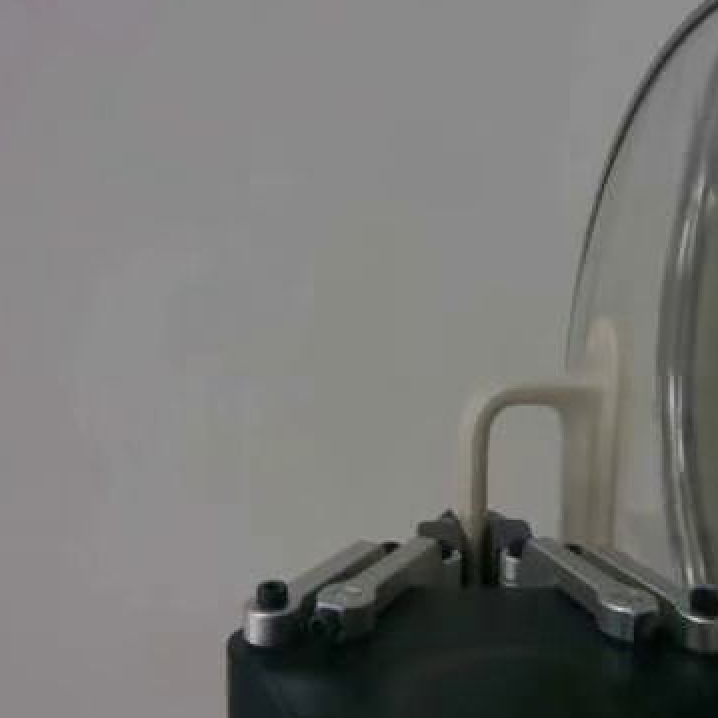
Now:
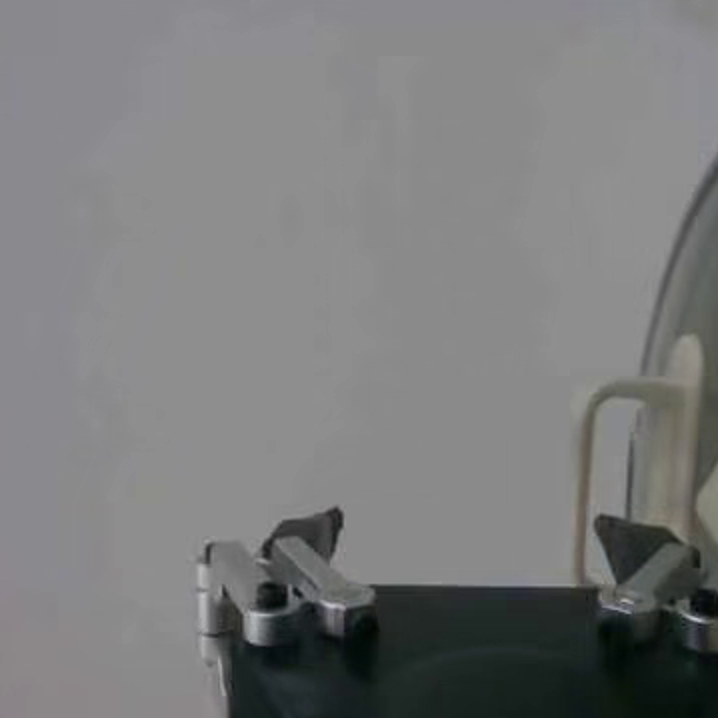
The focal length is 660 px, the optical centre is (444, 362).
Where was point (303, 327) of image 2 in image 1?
[236, 215]
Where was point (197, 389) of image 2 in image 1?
[120, 303]
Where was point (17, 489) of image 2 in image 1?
out of view
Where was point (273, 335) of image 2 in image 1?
[201, 228]
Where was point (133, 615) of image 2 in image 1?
[85, 568]
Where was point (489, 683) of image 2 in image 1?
on the gripper
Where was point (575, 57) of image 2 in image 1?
out of view
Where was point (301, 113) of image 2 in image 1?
out of view
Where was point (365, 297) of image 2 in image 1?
[306, 171]
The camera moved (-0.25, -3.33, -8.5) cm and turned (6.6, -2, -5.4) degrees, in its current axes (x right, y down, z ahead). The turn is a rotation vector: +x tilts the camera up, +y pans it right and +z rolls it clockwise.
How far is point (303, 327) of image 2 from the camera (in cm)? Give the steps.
Same point in image 1: (236, 215)
Lens distortion: small
Corrected for the turn = (236, 215) rotated by (-6.6, 2, 5.4) degrees = (276, 277)
Shift in y = 277 − 327 = -50 px
Pixels from centre = 277 − 362 = -85 px
Depth = (focal length × move down − pixels from centre × move ahead) / shift = (660 × (-3.33) − (-85) × (-8.5)) / (-50) = (-2197.8 − 722.5) / (-50) = -2920.3 / (-50) = 58.4 cm
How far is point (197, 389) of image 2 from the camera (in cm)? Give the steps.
Same point in image 1: (120, 303)
Lens distortion: small
Corrected for the turn = (120, 303) rotated by (-6.6, 2, 5.4) degrees = (153, 351)
Shift in x = 153 − 197 = -44 px
Pixels from centre = 153 − 444 = -291 px
Depth = (focal length × move right − pixels from centre × move ahead) / shift = (660 × (-0.25) − (-291) × (-8.5)) / (-44) = (-165 − 2473.5) / (-44) = -2638.5 / (-44) = 60.0 cm
